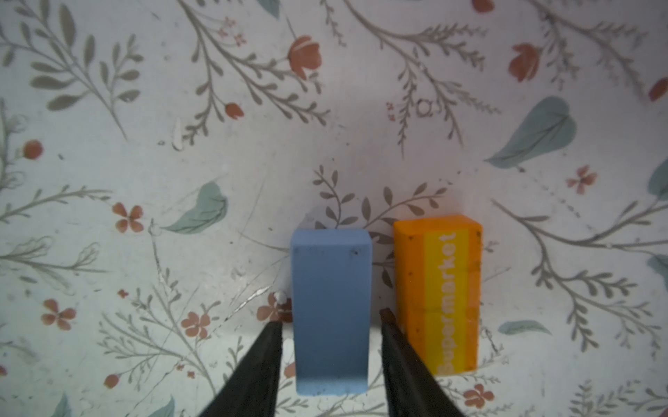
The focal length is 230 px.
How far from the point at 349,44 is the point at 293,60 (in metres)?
0.020

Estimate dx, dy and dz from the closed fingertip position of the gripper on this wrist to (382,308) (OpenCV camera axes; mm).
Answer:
(23, -8, 7)

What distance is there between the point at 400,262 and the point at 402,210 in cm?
1.9

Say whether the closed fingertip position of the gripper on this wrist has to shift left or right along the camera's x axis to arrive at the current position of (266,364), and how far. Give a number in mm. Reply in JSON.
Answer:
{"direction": "left", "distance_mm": 20}

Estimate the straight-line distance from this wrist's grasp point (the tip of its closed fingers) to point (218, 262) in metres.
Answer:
0.053

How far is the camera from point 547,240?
97 mm

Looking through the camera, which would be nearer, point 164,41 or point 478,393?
point 164,41

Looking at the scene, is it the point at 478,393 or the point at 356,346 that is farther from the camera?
the point at 478,393

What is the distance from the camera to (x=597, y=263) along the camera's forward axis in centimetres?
10.0

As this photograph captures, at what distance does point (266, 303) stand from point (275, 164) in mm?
56

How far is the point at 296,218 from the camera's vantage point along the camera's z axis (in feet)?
0.304

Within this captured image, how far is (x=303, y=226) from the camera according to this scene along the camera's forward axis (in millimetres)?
93

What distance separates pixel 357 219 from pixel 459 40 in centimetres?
6.9

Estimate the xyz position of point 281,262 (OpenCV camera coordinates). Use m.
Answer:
(-0.021, 0.023, 0.096)

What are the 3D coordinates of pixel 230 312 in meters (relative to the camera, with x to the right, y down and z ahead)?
(-0.044, 0.045, 0.101)

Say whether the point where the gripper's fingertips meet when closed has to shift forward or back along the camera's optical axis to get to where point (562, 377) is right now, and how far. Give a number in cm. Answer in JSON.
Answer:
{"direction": "forward", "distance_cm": 1.7}

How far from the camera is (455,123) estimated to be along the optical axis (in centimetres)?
8.6

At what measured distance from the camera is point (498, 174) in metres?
0.091

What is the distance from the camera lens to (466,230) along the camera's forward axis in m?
0.079

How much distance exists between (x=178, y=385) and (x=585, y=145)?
197mm

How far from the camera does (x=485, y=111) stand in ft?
0.281

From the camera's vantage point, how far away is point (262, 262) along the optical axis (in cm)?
9.6

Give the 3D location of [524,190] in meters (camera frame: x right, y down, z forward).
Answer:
(0.076, -0.005, 0.092)

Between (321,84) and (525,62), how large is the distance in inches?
2.87
